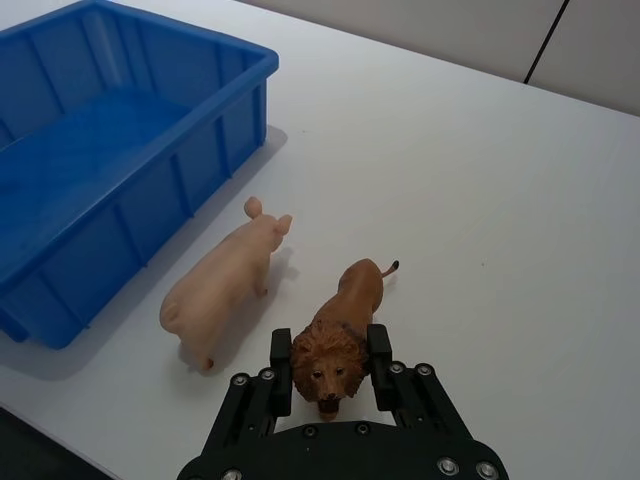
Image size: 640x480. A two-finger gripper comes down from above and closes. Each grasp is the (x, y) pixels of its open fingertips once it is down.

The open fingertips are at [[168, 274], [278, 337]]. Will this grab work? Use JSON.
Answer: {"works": true}

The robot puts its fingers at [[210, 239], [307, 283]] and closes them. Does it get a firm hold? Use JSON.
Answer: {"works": true}

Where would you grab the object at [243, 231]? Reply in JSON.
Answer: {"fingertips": [[179, 266], [290, 313]]}

